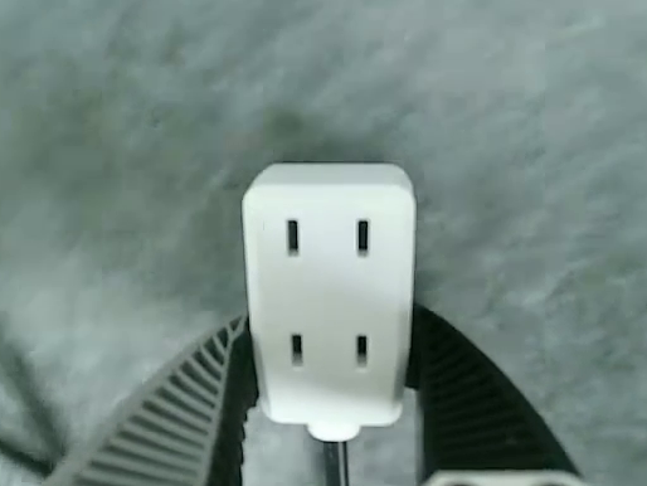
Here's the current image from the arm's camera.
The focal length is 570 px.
With point (x=383, y=333) as zero, what's the depth of point (x=344, y=452) in centimeters? Leave out the unit.
4.0

In this picture, how far from the camera is the outlet socket at pixel (x=329, y=293) in centimeters? Leave out the unit.
10.9

From the camera, how far is point (x=524, y=142) in centimeters? Leave out the unit.
11.6

Estimate depth: point (x=312, y=276). (Unit: centimeters) Leave out the unit.
10.8

How far from the outlet socket at pixel (x=329, y=293) is point (x=312, y=276) in centimeters? Leave out the unit.
0.5

Report the depth value at point (x=438, y=14). (Unit: centimeters) Leave out the unit.
10.6

